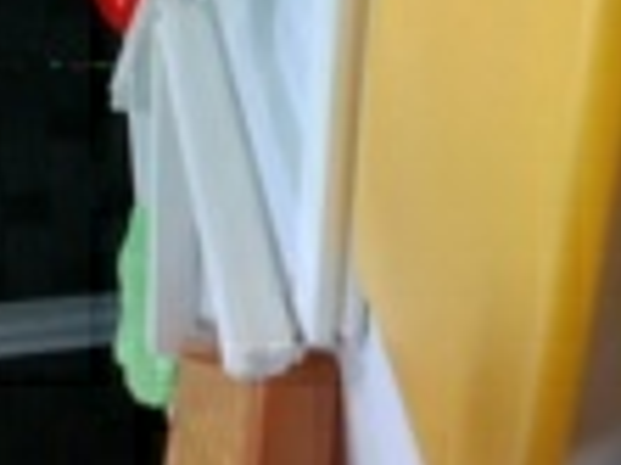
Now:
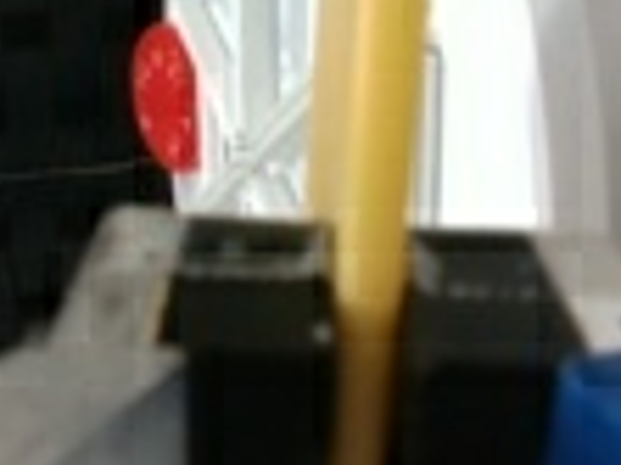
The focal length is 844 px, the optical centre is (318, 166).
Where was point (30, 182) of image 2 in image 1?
[23, 72]
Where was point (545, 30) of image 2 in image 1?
out of view
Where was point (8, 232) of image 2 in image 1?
out of view
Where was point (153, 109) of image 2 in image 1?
out of view
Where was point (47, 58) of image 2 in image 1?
out of view
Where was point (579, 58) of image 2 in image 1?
out of view
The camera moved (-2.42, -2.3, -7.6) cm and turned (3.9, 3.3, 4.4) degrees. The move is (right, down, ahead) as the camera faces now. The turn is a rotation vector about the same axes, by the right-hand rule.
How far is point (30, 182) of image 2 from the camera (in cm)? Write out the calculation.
Match in image 1: (23, 72)
Lens distortion: small
Without the rotation = (23, 72) rotated by (-3.9, -3.3, -4.4) degrees = (-36, 153)
Shift in x = -36 − 30 = -66 px
Pixels from centre = -36 − 318 = -354 px
Depth = (focal length × move right − pixels from centre × move ahead) ÷ shift = (844 × (-2.42) − (-354) × (-7.6)) ÷ (-66) = (-2042.48 − 2690.4) ÷ (-66) = -4732.88 ÷ (-66) = 71.7 cm
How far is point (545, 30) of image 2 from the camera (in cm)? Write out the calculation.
Match in image 1: out of view, so can't triangulate
Depth by eye ≈ 13.5 cm
